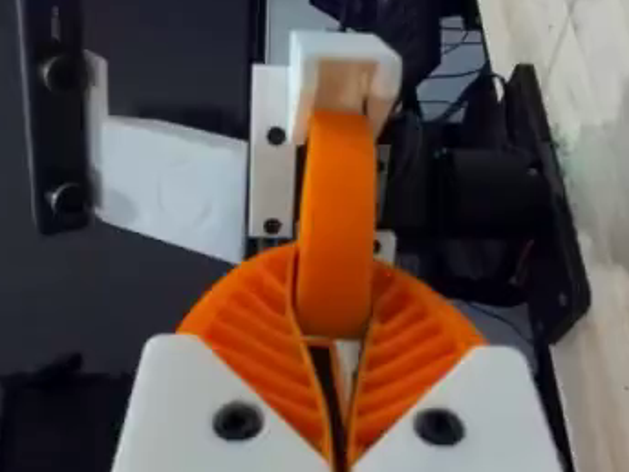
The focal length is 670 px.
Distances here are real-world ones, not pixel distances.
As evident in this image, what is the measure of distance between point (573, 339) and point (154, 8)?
104.83 inches

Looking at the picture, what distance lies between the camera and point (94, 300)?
2.288 metres

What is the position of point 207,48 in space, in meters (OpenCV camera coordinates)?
(-0.435, -0.765, 2.741)

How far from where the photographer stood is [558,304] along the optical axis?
425 mm

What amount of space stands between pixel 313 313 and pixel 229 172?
19.8 cm

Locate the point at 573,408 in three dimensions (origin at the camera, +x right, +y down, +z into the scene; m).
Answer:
(0.164, 0.110, 0.422)

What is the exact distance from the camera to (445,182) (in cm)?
44.9

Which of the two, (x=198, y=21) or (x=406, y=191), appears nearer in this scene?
(x=406, y=191)

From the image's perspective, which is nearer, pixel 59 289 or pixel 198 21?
pixel 59 289

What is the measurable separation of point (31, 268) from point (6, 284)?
98 millimetres

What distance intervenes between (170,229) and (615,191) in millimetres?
247

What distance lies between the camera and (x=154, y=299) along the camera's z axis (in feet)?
7.577

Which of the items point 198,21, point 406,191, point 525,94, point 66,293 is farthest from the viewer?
point 198,21

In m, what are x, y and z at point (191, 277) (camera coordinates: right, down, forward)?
(-0.431, 0.144, 2.339)

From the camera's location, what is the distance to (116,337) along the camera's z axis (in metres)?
2.268

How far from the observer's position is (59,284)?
2.289 metres

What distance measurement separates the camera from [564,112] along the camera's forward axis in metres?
0.445

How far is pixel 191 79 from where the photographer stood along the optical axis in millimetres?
2707

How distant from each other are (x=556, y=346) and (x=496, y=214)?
0.321 feet

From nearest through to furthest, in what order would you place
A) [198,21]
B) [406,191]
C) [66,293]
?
[406,191] < [66,293] < [198,21]

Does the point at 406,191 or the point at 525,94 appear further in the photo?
the point at 525,94

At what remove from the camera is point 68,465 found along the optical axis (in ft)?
5.718

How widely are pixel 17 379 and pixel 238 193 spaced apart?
1.718 meters
